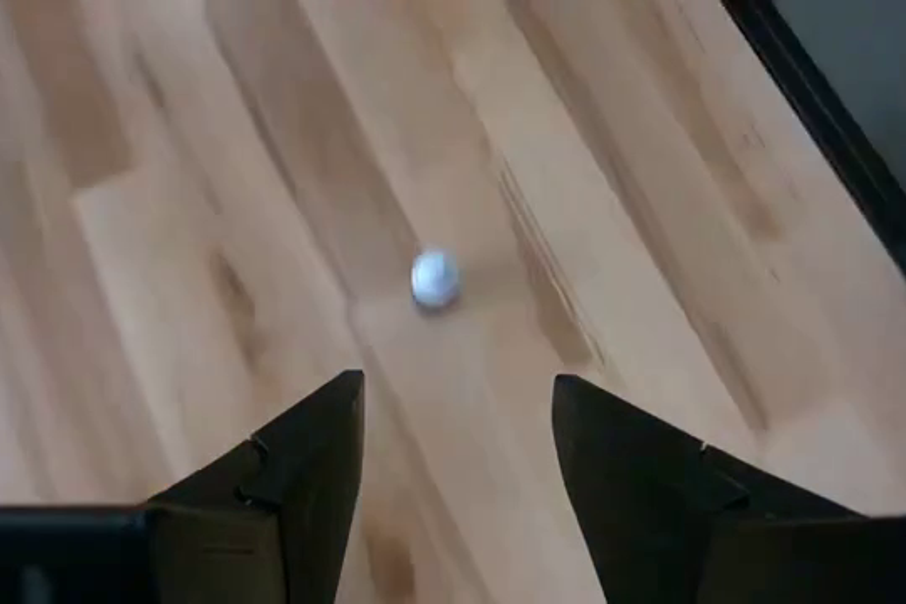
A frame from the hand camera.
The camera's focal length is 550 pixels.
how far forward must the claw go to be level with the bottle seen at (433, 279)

approximately 92 mm

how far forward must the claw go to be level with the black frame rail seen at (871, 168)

approximately 152 mm

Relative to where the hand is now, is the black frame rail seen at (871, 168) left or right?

right

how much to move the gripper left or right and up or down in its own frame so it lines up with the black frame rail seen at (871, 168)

right 192 mm, up 32 mm

